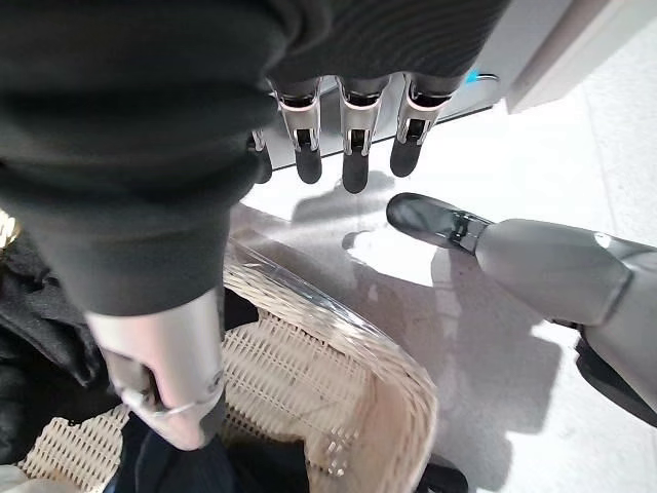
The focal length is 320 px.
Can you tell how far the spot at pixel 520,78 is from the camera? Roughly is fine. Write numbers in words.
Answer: Sixteen inches
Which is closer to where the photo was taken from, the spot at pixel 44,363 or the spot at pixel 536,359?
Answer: The spot at pixel 44,363
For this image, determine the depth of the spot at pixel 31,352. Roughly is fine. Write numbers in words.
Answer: Eight inches
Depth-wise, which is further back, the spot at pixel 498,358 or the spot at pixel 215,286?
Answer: The spot at pixel 498,358
